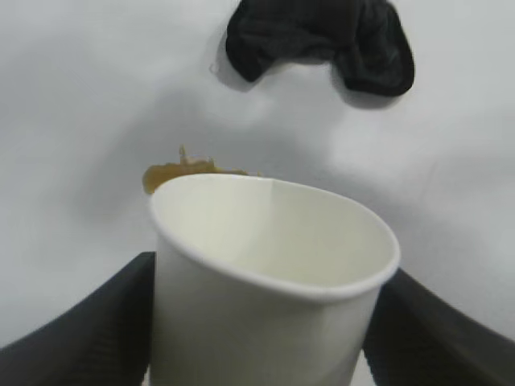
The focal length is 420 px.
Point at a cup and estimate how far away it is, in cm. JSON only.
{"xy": [270, 311], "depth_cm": 8.3}
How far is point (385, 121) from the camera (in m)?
0.301
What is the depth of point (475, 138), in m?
0.306
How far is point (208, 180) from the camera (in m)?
0.145
